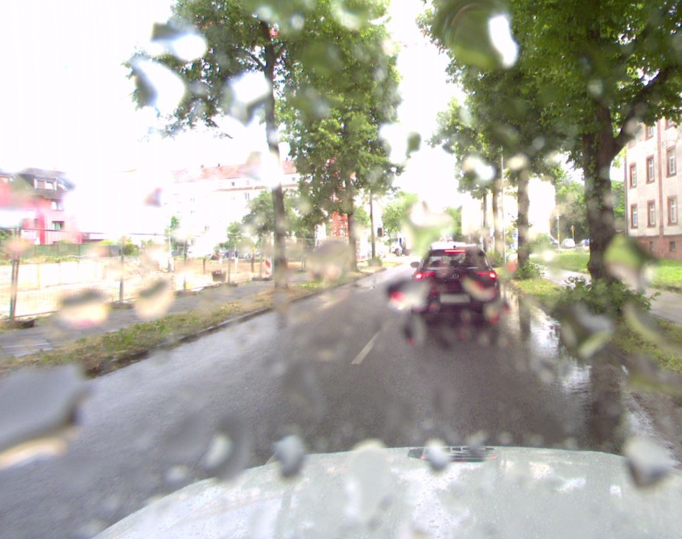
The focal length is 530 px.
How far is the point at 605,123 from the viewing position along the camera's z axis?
8963 millimetres

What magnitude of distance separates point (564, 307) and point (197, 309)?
30.3 feet

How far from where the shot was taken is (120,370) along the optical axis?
829cm

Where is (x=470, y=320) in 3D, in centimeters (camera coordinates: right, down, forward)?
(247, 94, 967)

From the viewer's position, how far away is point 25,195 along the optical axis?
79.9m

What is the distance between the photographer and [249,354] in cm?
820

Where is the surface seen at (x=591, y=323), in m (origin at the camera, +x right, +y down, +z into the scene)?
(4.36, 0.93, 8.57)

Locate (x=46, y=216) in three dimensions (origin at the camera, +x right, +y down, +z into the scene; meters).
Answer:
(-38.87, -7.35, 81.32)

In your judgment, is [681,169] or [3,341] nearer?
[3,341]

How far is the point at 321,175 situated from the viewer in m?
30.0

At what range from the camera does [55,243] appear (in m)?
71.7

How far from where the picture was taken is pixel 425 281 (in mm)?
9855

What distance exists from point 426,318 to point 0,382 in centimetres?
614

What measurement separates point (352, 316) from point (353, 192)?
17206mm

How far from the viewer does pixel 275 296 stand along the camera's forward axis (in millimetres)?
16670

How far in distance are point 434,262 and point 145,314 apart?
24.3 feet

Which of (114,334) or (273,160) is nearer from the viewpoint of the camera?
(114,334)

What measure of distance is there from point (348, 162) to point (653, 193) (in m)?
23.9

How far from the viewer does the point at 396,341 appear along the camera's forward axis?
9.89 meters

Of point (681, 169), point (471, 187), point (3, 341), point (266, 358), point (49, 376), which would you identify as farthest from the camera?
point (471, 187)

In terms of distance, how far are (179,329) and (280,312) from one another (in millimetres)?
3215

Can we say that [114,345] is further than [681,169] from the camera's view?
No

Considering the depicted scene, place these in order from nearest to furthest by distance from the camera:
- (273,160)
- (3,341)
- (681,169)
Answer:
(3,341) < (273,160) < (681,169)
